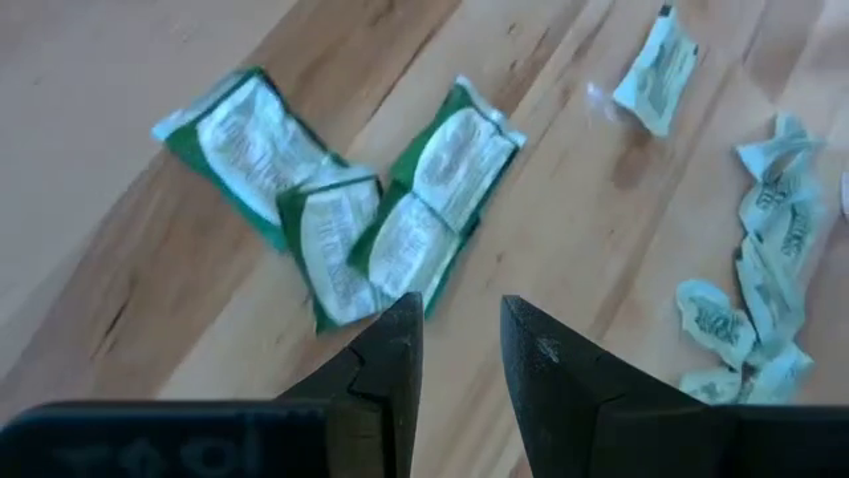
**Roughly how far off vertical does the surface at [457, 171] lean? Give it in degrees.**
roughly 81 degrees

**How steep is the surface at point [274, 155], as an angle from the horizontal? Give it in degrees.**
roughly 0 degrees

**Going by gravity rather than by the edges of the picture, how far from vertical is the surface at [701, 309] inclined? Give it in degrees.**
roughly 75 degrees

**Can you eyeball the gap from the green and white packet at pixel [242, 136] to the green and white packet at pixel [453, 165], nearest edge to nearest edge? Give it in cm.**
roughly 2.3 centimetres

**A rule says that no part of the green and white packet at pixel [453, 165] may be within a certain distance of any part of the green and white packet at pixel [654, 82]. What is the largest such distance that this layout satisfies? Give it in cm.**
roughly 5.7 centimetres

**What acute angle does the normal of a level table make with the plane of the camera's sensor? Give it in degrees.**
roughly 68 degrees

